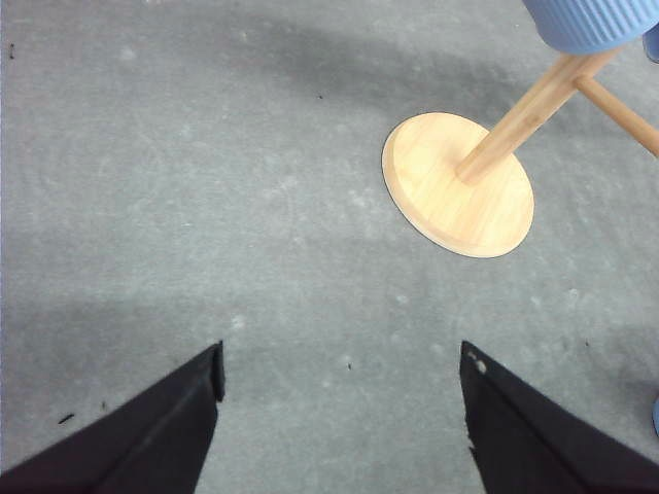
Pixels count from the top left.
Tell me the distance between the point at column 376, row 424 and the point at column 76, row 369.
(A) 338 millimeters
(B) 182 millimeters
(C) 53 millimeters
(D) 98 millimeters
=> (B)
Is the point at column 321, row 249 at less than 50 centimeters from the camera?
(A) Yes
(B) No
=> (A)
